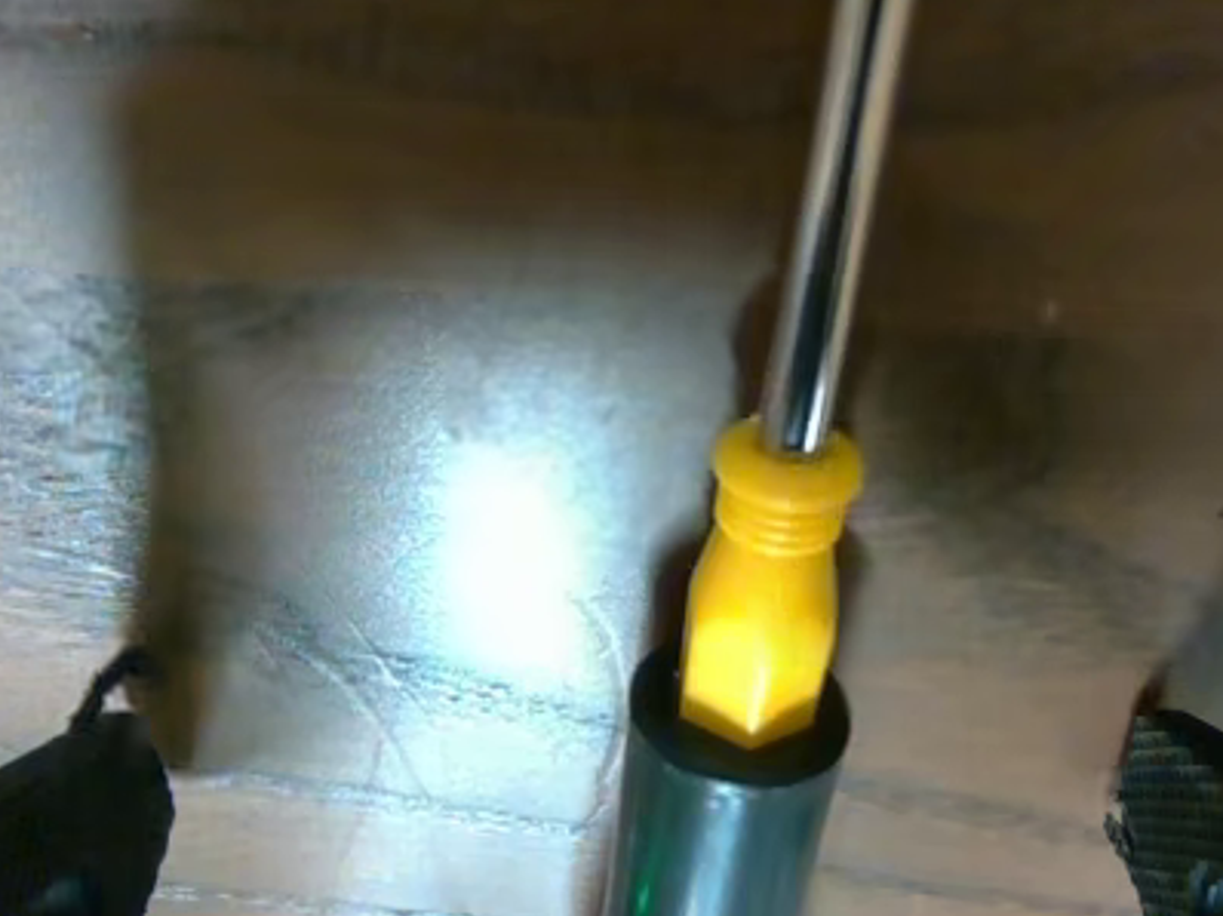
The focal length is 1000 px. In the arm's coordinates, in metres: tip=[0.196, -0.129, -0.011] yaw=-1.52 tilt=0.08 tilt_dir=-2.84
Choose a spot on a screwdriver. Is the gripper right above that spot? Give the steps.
Screwdriver: at (742, 726)
Going straight down, the gripper lands at: (631, 795)
Gap right in the picture: about 0.008 m
Gap up in the picture: about 0.021 m
Picture right, in the arm's axes = (cos(yaw), sin(yaw)) = (cos(-1.52), sin(-1.52)) = (0.051, -0.999)
Picture up, in the arm's axes = (-sin(yaw), cos(yaw)) = (0.999, 0.051)
Move = gap right * picture right + gap up * picture up = 0.008 * (0.051, -0.999) + 0.021 * (0.999, 0.051) = (0.021, -0.007) m
New position = tip + move = (0.196, -0.129) + (0.021, -0.007) = (0.217, -0.136) m
Distance to move = sqrt(0.021^2 + (-0.007)^2) = 0.022 m
Lined up (within 0.02 m)? 0.022 >= 0.02, so no
